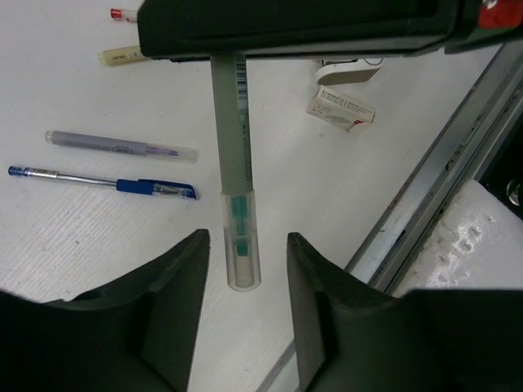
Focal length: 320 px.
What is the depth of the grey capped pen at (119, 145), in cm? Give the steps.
Real span ≈ 12.3 cm
Endpoints: (45, 136), (198, 156)
Span in the image = sqrt((198 - 45)^2 + (156 - 136)^2) = 154 px
Distance = focal length * real span / span in the image = 320 * 12.3 / 154 = 25.6 cm
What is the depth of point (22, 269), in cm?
24.7
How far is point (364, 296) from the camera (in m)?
0.074
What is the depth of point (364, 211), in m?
0.300
